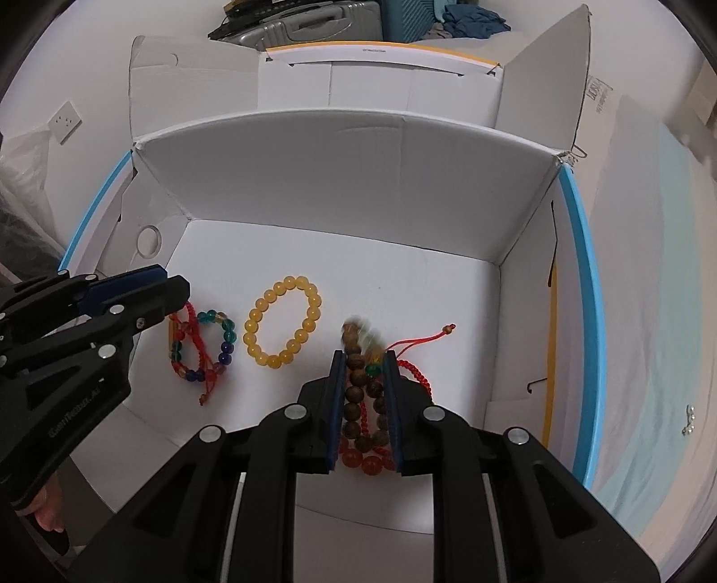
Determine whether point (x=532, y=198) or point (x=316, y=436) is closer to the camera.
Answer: point (x=316, y=436)
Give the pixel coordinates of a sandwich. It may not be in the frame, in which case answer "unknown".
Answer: unknown
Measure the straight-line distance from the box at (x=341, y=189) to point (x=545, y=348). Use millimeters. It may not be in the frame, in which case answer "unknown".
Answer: 162 mm
